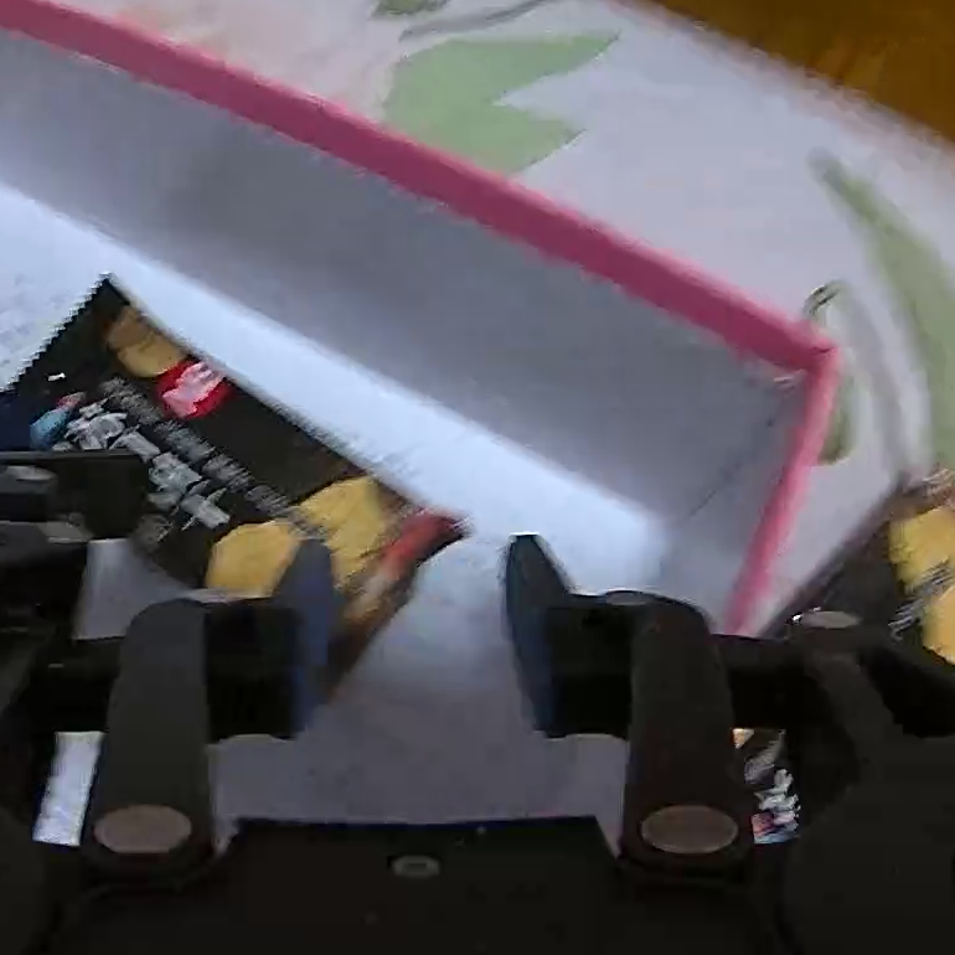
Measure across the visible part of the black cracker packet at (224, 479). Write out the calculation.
Physical size ≈ 5.3 cm
Opposite edges: (162, 569), (275, 407)
Size in the image = √((275 - 162)² + (569 - 407)²) = 198 px
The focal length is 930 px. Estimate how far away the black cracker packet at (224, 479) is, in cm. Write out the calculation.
Depth = focal length · physical size / size in the image = 930 · 5.3 / 198 = 24.9 cm
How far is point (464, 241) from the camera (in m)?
0.184
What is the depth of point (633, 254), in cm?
16.0
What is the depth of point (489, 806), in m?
0.212
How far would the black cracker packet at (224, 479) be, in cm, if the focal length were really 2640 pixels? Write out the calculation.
Depth = focal length · physical size / size in the image = 2640 · 5.3 / 198 = 70.7 cm
